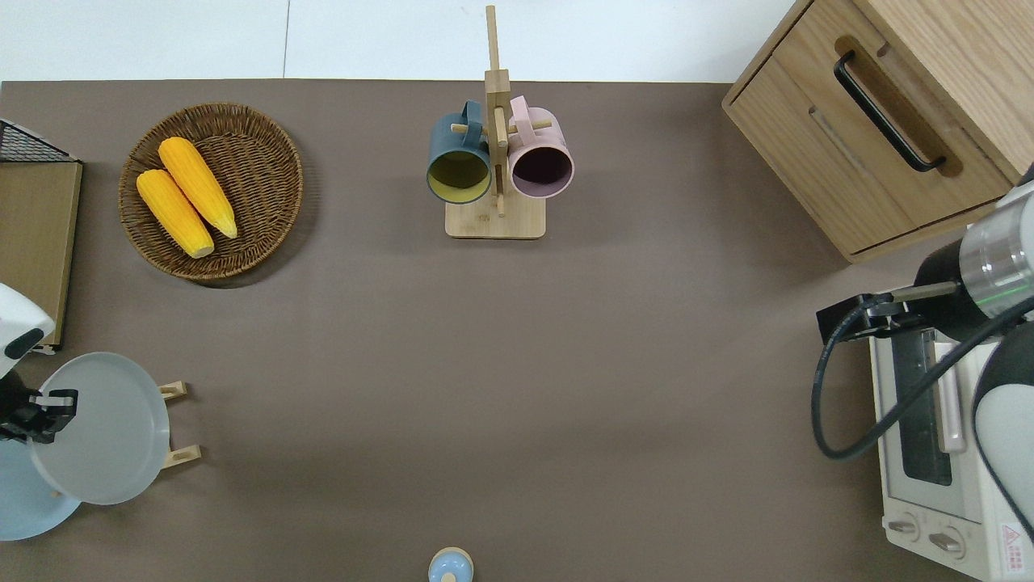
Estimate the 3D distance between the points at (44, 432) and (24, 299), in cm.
19.1
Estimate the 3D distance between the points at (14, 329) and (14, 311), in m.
0.019
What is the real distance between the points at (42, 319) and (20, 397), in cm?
9.0
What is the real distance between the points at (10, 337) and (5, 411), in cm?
8.3
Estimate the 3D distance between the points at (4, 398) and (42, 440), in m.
0.140
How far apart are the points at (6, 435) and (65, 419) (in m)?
0.061
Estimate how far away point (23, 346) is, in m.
0.481
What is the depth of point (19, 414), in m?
0.535
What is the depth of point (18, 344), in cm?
47.6
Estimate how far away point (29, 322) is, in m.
0.484
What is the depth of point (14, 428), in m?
0.540
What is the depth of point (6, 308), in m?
0.482
